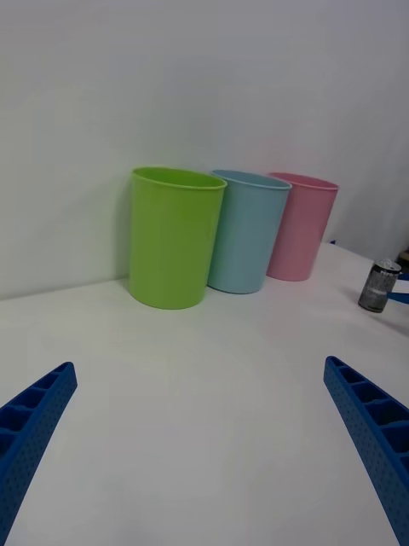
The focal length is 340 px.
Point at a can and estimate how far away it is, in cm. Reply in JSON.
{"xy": [377, 286], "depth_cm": 64.8}
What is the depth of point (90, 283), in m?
0.61
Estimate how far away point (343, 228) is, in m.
1.08
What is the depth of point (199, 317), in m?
0.56
